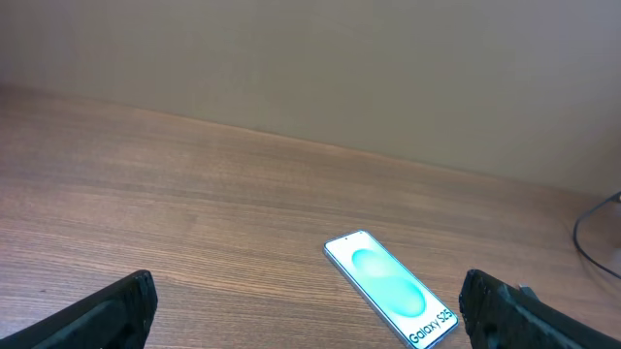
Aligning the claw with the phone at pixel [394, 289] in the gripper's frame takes 87 millimetres right and 180 millimetres down.
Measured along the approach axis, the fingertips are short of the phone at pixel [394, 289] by 172 millimetres.
